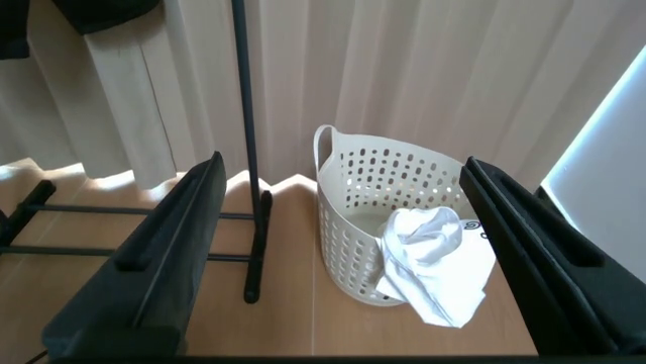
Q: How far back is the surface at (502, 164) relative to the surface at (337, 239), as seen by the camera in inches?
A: 16
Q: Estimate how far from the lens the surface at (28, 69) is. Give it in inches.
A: 37
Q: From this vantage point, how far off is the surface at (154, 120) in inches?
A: 41
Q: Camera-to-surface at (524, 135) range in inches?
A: 44
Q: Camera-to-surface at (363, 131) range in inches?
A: 43
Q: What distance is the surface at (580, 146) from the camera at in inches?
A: 43
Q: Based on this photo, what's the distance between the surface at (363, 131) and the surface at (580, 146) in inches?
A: 29
